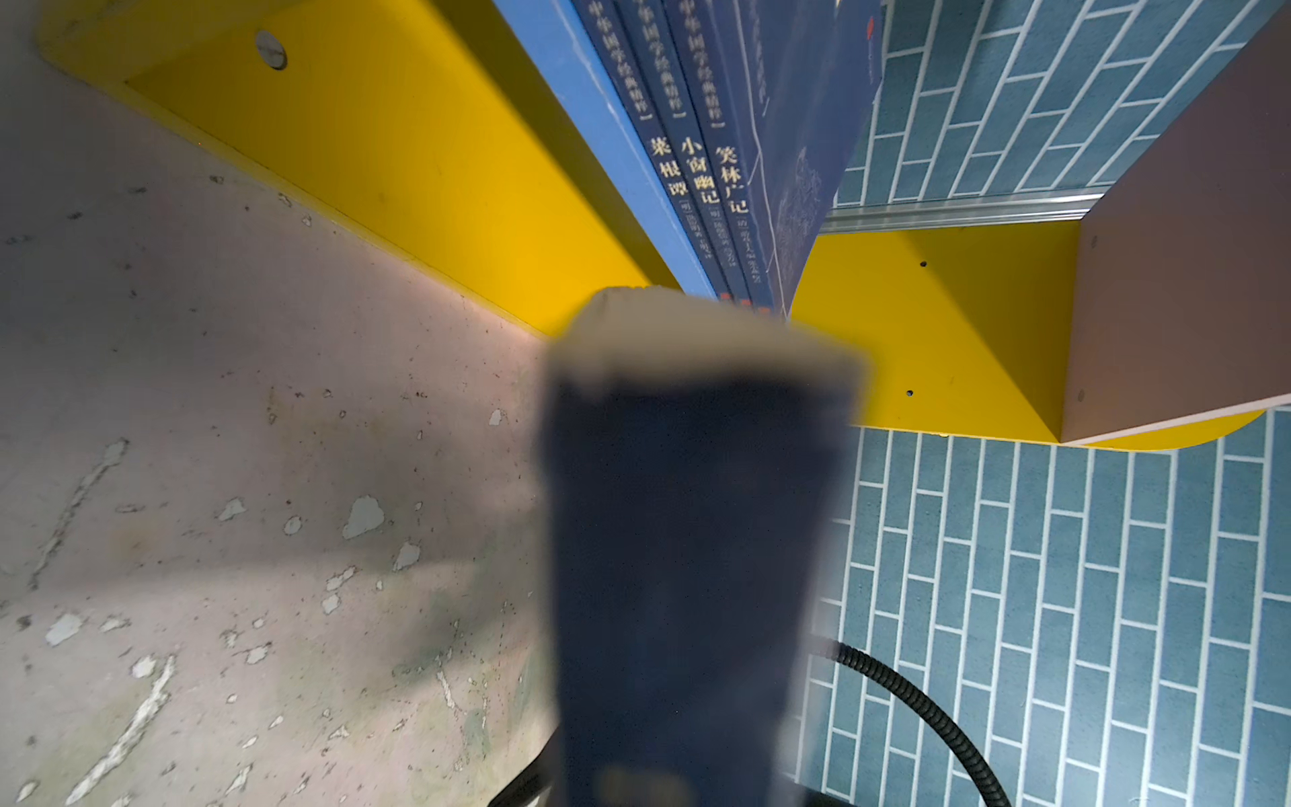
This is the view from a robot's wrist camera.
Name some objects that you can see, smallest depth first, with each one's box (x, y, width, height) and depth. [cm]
blue book: [667, 0, 106, 313], 8.8 cm
yellow shelf: [38, 0, 1041, 443], 21.1 cm

